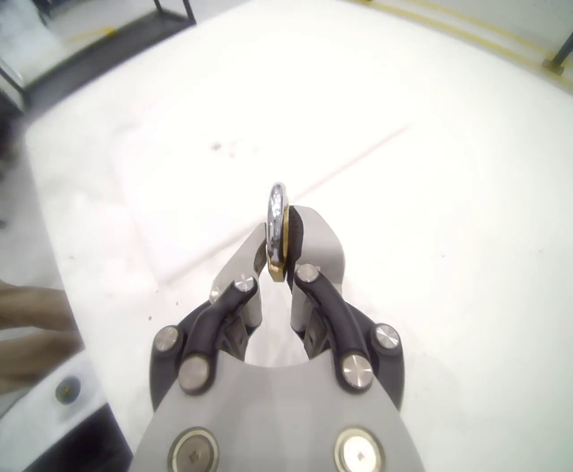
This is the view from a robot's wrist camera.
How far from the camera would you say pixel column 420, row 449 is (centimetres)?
12.2 centimetres

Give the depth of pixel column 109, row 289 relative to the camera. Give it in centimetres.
18.6 centimetres

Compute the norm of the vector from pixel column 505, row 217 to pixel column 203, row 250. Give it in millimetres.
266 millimetres

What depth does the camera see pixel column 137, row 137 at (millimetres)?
268 millimetres

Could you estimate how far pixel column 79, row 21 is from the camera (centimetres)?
214.1 centimetres

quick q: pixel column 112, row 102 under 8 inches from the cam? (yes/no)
no

